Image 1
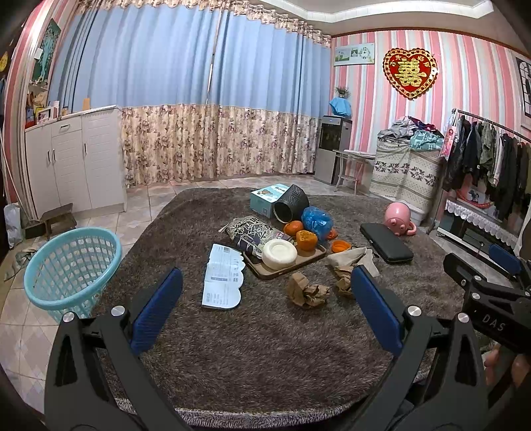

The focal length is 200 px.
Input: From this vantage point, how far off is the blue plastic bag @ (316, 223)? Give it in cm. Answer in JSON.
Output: {"result_cm": 39.9}
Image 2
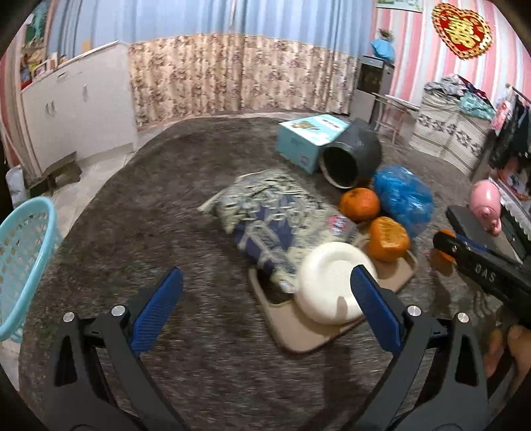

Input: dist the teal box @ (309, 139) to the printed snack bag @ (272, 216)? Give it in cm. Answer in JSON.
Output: {"result_cm": 12.3}
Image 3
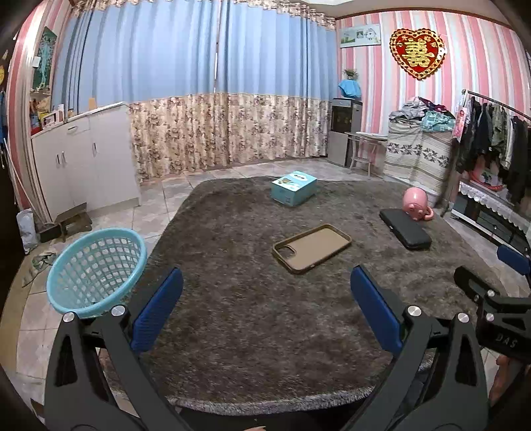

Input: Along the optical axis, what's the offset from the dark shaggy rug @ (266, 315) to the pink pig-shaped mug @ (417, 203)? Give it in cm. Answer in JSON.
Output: {"result_cm": 18.8}
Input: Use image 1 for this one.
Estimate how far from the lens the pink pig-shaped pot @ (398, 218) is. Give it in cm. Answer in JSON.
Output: {"result_cm": 44.5}
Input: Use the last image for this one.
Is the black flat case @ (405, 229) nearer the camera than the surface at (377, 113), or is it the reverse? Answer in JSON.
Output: {"result": "black flat case @ (405, 229)"}
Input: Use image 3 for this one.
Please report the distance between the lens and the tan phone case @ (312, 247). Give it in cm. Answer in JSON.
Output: {"result_cm": 35.8}
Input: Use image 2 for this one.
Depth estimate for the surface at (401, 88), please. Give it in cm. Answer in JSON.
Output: {"result_cm": 184.7}
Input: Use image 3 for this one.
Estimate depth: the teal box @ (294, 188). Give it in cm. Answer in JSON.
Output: {"result_cm": 47.9}
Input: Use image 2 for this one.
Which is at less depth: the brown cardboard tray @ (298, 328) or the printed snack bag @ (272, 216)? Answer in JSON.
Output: {"result": "brown cardboard tray"}
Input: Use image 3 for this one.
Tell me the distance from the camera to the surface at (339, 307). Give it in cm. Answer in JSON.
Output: {"result_cm": 24.1}
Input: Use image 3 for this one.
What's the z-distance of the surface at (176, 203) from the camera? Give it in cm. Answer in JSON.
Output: {"result_cm": 164.8}
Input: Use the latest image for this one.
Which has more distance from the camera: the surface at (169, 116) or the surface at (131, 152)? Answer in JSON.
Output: {"result": "surface at (169, 116)"}
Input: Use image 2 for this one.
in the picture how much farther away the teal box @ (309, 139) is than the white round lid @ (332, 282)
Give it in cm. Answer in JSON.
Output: {"result_cm": 10.8}
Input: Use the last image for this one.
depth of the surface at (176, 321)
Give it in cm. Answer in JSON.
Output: {"result_cm": 21.4}
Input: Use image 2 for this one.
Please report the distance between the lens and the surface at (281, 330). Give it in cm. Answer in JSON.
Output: {"result_cm": 11.4}
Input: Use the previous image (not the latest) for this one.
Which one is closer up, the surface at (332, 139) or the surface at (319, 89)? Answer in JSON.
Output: {"result": "surface at (332, 139)"}
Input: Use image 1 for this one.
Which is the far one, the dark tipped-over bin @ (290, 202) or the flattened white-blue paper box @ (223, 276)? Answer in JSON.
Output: {"result": "dark tipped-over bin"}
